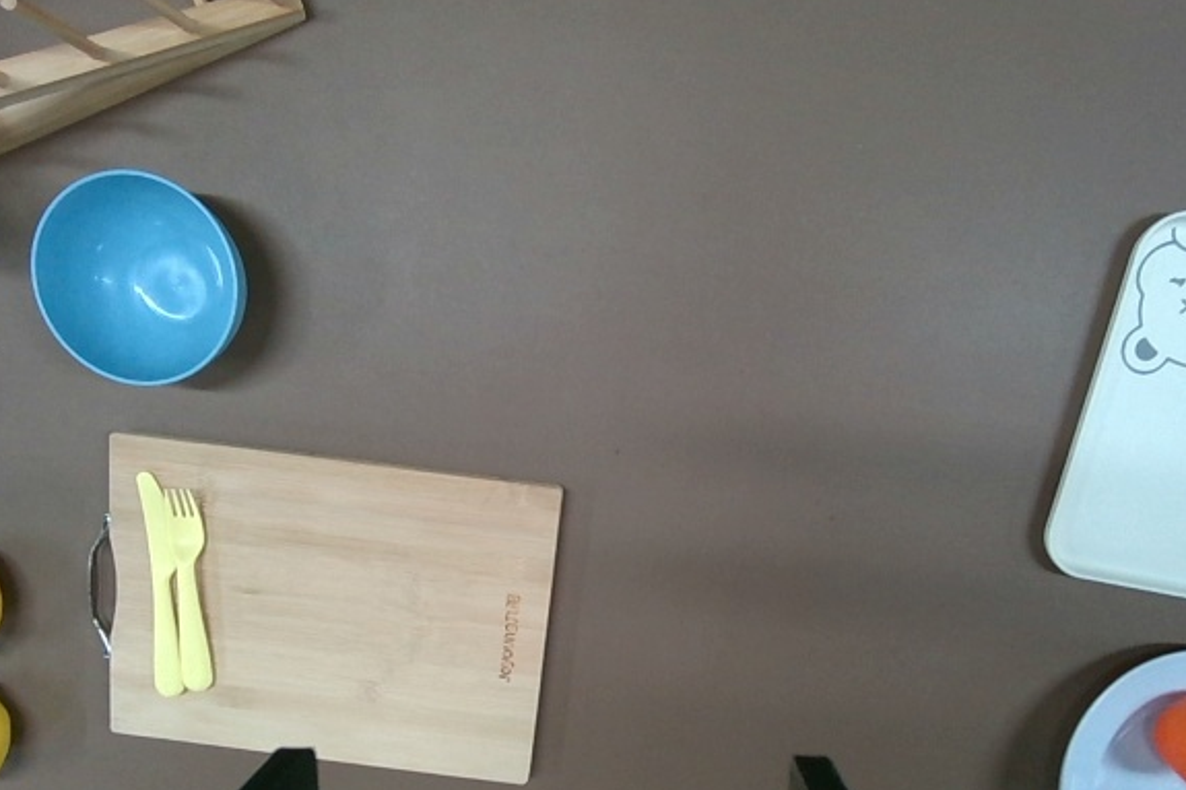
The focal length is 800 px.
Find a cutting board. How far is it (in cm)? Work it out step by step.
Location: (376, 597)
Edges: (115, 583), (545, 635)
Size in the image = sqrt((545 - 115)**2 + (635 - 583)**2) = 433 px
Real size ~ 32.5 cm
Depth = focal length * real size / size in the image = 800 * 32.5 / 433 = 60.0 cm
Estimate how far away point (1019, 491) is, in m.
0.59
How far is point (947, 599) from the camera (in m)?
0.61
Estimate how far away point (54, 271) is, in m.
0.52
